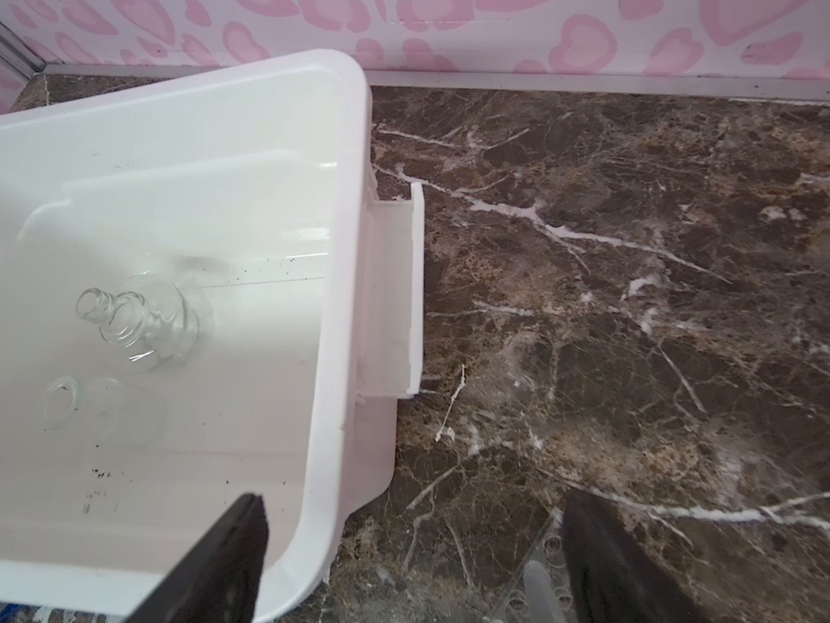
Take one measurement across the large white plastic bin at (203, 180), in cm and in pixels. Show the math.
Real size ≈ 24.5 cm
Edge pixels: (116, 613), (119, 92)
Size in the image = √((119 − 116)² + (613 − 92)²) = 521 px
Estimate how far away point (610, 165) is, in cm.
34.9
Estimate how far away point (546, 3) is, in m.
0.362
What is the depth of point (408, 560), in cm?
28.2
